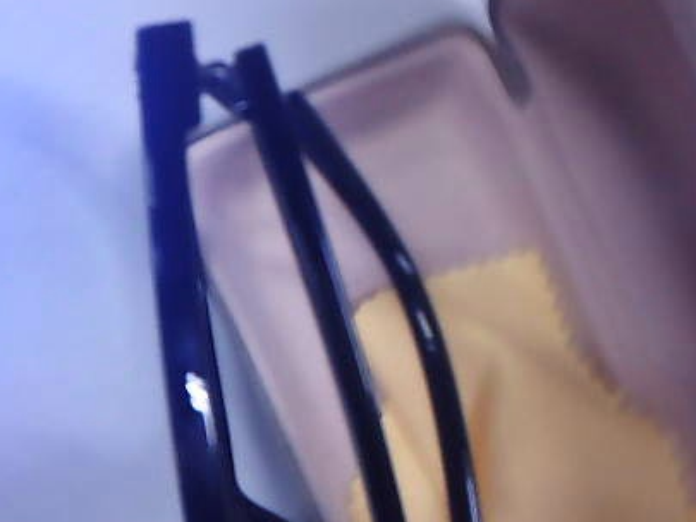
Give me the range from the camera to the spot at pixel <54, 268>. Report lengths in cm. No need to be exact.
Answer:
14
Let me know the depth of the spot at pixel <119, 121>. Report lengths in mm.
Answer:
143
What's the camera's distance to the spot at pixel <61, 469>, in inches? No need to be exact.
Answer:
5
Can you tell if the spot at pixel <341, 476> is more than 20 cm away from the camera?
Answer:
No
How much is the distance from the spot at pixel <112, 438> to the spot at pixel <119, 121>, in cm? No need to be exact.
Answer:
6
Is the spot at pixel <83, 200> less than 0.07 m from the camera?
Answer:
No
